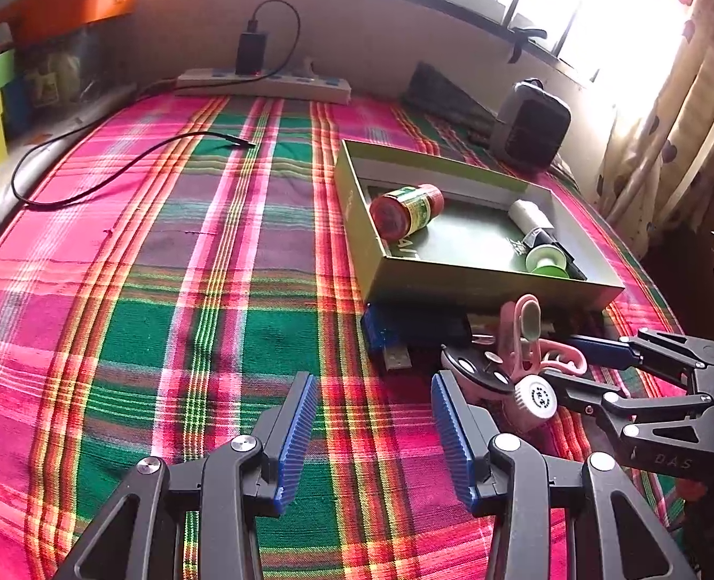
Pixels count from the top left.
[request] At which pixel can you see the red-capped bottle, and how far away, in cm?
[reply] column 407, row 210, 20.2 cm
